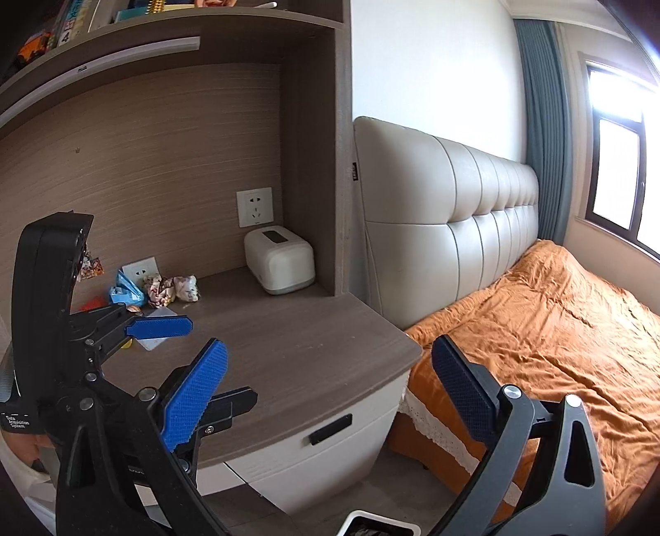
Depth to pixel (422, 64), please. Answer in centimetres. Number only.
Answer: 64.8
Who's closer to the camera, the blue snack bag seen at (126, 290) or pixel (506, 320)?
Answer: blue snack bag seen at (126, 290)
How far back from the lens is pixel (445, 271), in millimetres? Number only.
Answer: 710
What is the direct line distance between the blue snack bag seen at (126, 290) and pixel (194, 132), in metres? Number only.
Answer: 0.354
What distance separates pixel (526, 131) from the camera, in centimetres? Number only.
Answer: 133.7
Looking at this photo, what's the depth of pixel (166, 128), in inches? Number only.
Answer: 14.9
